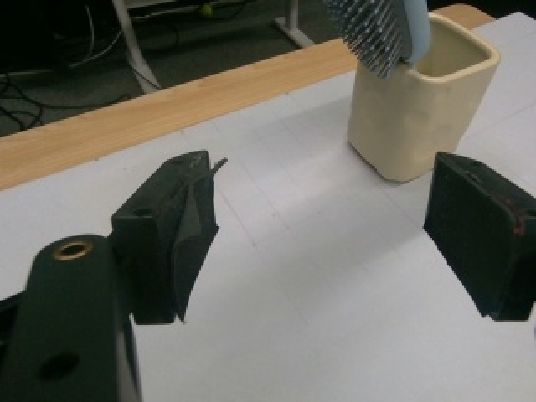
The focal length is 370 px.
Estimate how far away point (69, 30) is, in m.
1.55
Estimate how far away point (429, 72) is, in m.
0.32
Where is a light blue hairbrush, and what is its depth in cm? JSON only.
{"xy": [384, 30], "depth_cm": 21.2}
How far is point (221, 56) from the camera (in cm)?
165.2
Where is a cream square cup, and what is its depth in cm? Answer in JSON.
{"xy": [419, 103], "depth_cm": 24.8}
